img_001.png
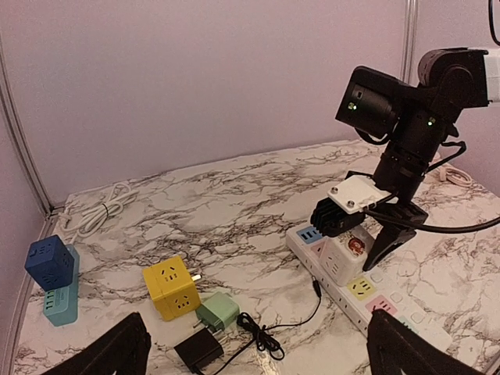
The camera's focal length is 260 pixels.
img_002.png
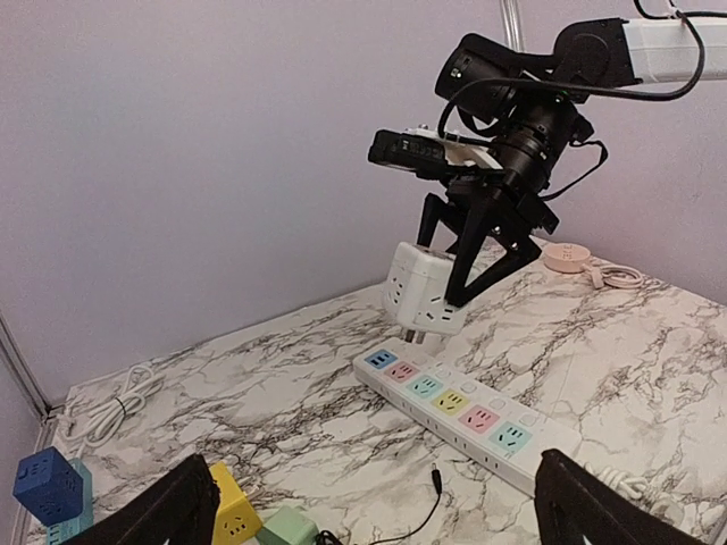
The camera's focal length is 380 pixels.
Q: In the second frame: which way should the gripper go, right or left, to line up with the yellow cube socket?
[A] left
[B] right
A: [A]
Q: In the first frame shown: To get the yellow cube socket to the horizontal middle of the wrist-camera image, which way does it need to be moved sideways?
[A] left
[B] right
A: [B]
